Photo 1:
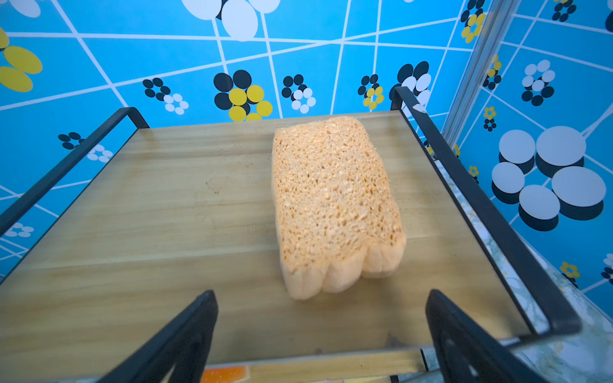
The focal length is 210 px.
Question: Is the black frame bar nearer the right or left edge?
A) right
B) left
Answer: A) right

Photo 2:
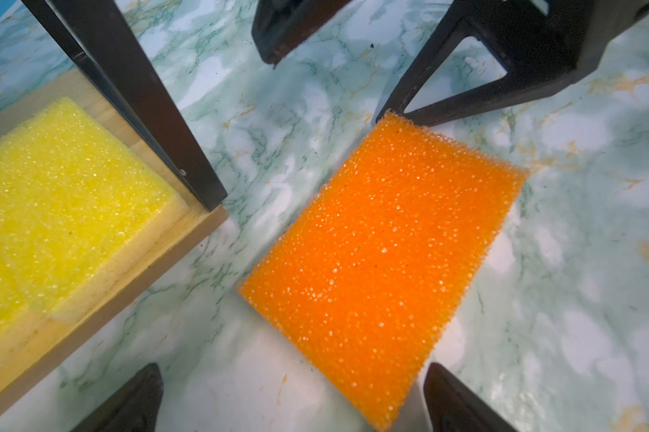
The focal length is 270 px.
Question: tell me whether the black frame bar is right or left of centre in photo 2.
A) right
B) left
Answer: B) left

